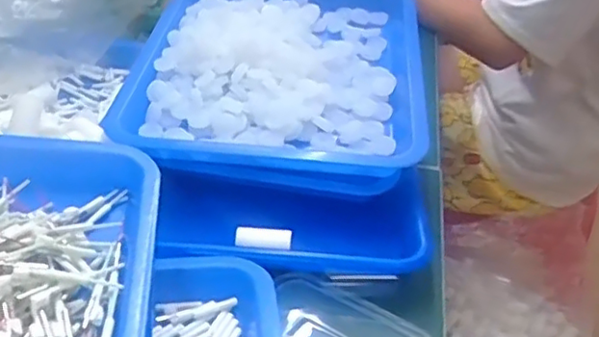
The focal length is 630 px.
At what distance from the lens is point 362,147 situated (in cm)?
52.8

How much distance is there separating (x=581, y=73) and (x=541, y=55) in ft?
0.431

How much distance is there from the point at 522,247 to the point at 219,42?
2.259ft

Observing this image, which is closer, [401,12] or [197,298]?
[197,298]

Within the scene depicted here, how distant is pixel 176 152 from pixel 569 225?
0.792 m

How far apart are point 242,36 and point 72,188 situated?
0.237 metres

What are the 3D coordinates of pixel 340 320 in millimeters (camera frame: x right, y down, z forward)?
(27, 102, 429)

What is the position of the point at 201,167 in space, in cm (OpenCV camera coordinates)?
(-8.0, -0.1, 51.4)

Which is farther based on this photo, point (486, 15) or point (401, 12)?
point (486, 15)

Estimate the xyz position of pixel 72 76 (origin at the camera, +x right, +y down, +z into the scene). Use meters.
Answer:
(-0.251, -0.102, 0.687)

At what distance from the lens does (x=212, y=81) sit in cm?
57.2

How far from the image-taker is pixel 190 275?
0.416 meters

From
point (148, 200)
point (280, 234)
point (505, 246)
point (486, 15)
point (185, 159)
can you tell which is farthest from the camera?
point (505, 246)

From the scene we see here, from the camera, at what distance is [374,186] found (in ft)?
1.643

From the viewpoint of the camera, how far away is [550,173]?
104.9 cm

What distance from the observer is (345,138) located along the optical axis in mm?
539

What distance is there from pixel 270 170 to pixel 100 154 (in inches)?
5.43

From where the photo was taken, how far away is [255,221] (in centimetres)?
53.7

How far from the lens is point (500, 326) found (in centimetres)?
103.1

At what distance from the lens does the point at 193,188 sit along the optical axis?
1.724ft

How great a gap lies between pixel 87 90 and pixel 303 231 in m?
0.301

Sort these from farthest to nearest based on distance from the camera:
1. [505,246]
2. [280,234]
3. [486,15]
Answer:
[505,246], [486,15], [280,234]

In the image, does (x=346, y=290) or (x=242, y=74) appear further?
(x=242, y=74)
